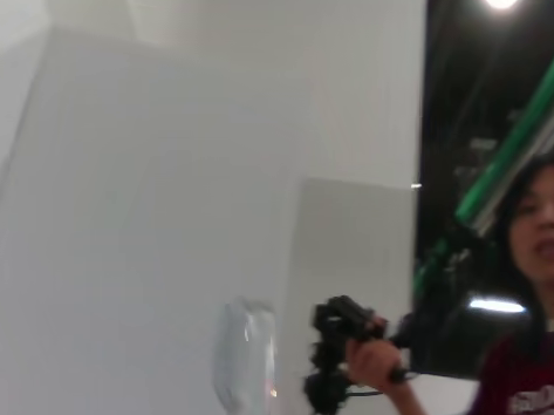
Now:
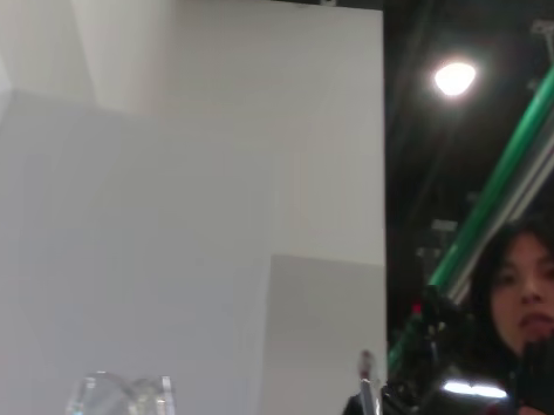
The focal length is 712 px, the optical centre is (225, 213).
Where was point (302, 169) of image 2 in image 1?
[338, 91]
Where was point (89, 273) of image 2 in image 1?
[127, 206]
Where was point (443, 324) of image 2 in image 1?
[467, 250]
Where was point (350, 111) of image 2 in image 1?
[389, 31]
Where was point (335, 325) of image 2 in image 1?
[365, 247]
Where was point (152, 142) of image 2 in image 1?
[186, 77]
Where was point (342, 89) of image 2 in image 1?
[382, 7]
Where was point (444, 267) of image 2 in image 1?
[478, 188]
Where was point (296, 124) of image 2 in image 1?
[333, 45]
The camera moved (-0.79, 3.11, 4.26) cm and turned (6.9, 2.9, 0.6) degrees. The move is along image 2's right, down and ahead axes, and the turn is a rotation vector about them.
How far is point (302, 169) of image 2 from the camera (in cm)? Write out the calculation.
Same point in image 1: (338, 91)
Lens distortion: small
Corrected for the turn = (338, 91) rotated by (-6.9, -2.9, -0.6) degrees = (299, 177)
Disparity in y = 177 - 169 = 8 px, too small to triangulate
Depth by eye ≈ 253.3 cm
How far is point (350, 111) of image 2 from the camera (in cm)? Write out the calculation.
Same point in image 1: (389, 31)
Lens distortion: small
Corrected for the turn = (389, 31) rotated by (-6.9, -2.9, -0.6) degrees = (347, 120)
Disparity in y = 120 - 111 = 9 px, too small to triangulate
Depth by eye ≈ 271.1 cm
